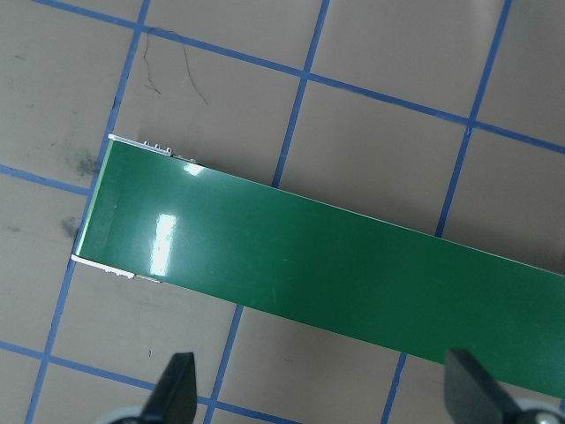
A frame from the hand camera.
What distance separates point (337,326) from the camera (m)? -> It's roughly 0.505 metres from the lens.
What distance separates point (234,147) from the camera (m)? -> It's roughly 0.573 metres from the lens.
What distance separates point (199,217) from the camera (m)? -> It's roughly 0.502 metres from the lens.
